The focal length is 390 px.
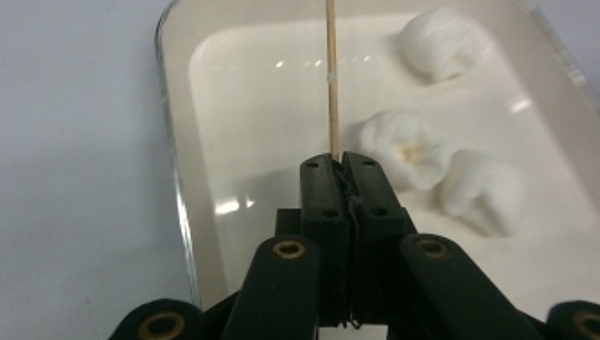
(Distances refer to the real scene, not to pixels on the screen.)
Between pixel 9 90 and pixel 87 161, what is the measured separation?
3.9 centimetres

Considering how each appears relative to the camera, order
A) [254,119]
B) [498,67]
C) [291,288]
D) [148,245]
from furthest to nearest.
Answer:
1. [498,67]
2. [254,119]
3. [148,245]
4. [291,288]

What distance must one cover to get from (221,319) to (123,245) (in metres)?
0.06

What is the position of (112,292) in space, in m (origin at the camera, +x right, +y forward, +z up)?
(-0.053, 0.108, -0.034)

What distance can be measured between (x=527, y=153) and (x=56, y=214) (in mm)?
165

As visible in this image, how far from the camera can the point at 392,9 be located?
16.8 cm

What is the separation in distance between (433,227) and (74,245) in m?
0.11

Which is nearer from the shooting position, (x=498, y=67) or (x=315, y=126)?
(x=315, y=126)

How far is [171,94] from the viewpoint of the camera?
120 mm

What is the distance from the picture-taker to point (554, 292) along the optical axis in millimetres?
126

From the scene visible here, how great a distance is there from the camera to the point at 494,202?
0.12 m

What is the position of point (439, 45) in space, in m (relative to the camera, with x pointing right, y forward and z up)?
(0.054, 0.151, 0.048)

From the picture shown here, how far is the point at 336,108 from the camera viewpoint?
13.9cm

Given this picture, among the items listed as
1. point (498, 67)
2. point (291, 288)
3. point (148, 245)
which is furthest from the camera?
point (498, 67)

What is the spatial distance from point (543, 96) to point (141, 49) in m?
0.16

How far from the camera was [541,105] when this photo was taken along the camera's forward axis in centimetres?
15.6

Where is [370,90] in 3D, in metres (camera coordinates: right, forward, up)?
(0.027, 0.150, 0.030)

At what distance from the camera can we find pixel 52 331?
0.10m

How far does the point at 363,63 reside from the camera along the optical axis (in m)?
0.16

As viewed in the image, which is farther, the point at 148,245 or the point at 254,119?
the point at 254,119

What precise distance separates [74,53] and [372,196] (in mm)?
123

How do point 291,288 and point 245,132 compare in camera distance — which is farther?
point 245,132

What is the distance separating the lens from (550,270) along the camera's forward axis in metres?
0.13
